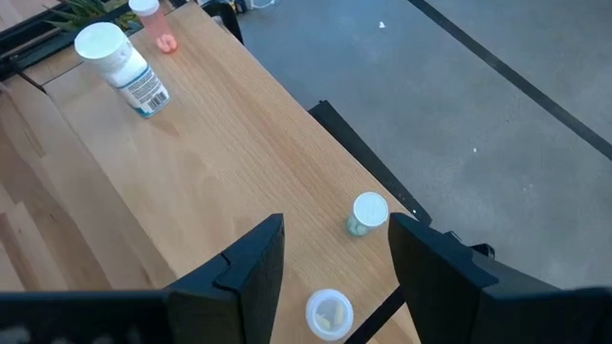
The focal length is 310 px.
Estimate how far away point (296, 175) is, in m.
0.31
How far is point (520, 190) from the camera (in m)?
1.37
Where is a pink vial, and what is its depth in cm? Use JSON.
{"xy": [160, 36], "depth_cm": 34.3}
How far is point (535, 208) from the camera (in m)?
1.34
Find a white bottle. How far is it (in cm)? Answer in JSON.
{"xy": [102, 44], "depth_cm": 25.3}
